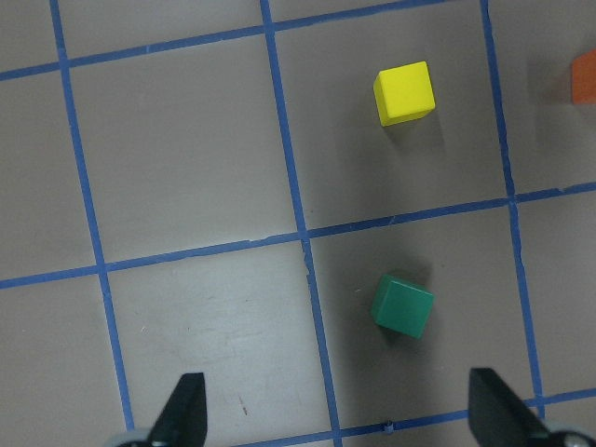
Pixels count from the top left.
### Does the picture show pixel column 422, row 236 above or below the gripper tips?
above

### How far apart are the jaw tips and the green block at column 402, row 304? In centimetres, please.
30.4 centimetres

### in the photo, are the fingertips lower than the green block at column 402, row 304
yes

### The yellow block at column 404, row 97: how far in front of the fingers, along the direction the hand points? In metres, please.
0.301 metres

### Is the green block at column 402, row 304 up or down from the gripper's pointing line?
down

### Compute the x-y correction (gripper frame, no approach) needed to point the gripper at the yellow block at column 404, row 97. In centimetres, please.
9.2 centimetres right; 15.5 centimetres up

